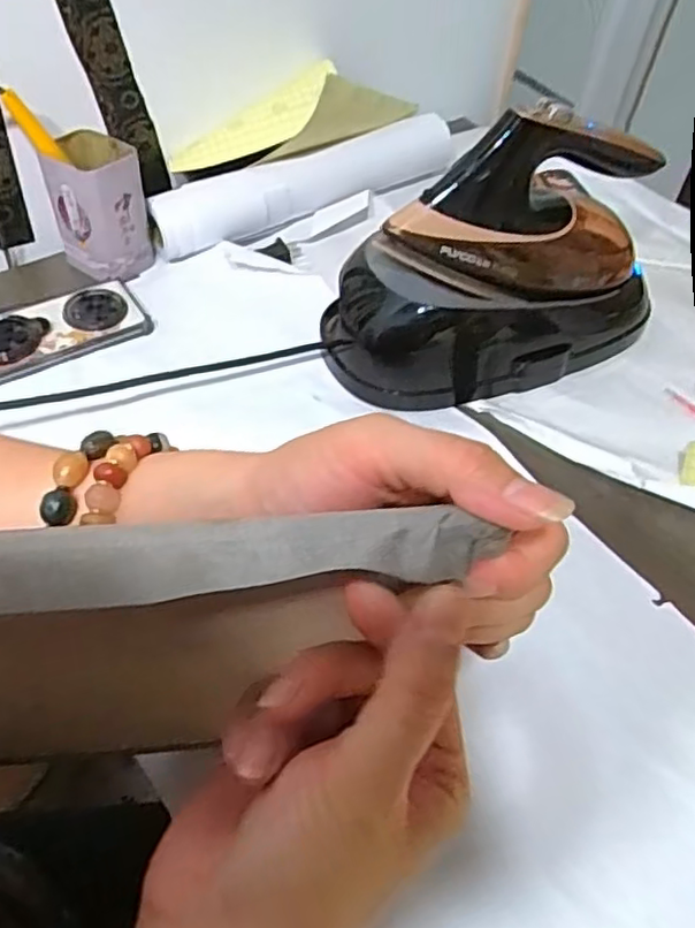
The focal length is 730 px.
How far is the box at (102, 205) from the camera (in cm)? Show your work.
Edge pixels: (80, 130), (123, 281)
Physical size across the line of sight ~ 14.7 cm
Size in the image = sqrt((123 - 80)**2 + (281 - 130)**2) = 157 px
Depth = focal length * physical size / size in the image = 730 * 14.7 / 157 = 68.4 cm
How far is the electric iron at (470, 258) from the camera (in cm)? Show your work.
Edge pixels: (371, 405), (656, 149)
Physical size across the line of sight ~ 30.8 cm
Size in the image = sqrt((656 - 371)**2 + (405 - 149)**2) = 383 px
Depth = focal length * physical size / size in the image = 730 * 30.8 / 383 = 58.7 cm
